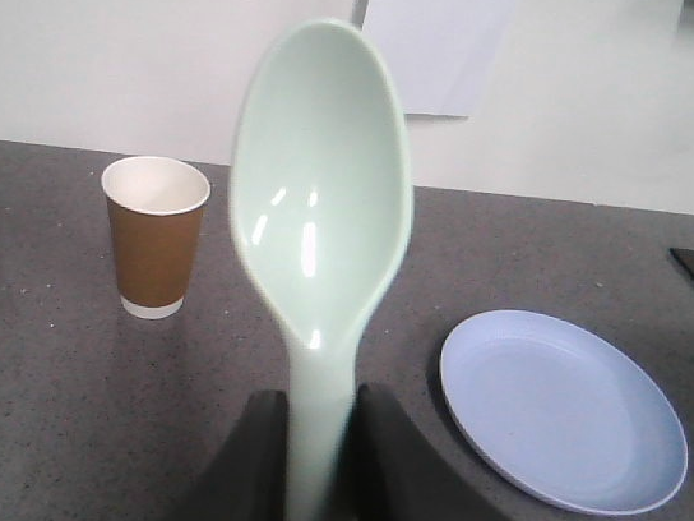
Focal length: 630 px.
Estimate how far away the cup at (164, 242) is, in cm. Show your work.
Real span ≈ 14.3 cm
Edges: (151, 156), (175, 310)
Span in pixels = sqrt((175 - 151)^2 + (310 - 156)^2) = 156 px
Depth = focal length * real span / span in pixels = 630 * 14.3 / 156 = 57.8 cm
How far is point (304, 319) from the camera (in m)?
0.122
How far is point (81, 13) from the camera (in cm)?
69.3
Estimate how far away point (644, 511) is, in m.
0.492
